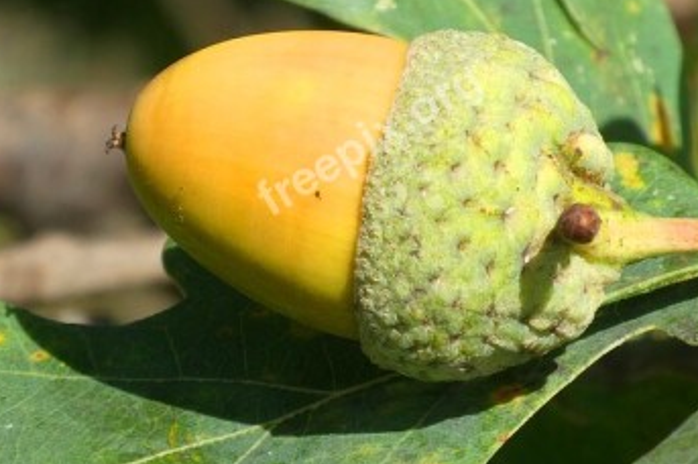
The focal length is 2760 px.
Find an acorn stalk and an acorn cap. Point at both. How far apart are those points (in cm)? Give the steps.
Acorn stalk: at (696, 237), depth ≈ 16.5 cm
Acorn cap: at (477, 214), depth ≈ 15.9 cm
Difference in the image plane ≈ 1.3 cm
Depth difference = 16.5 - 15.9 = 0.6 cm
Total distance = sqrt(difference in the image plane^2 + depth difference^2) = sqrt(1.3^2 + 0.6^2) = 1.4 cm
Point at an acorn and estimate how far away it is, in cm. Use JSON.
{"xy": [408, 196], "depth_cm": 15.9}
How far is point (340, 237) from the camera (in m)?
0.161
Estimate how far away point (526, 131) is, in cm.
16.1
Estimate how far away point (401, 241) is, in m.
0.159
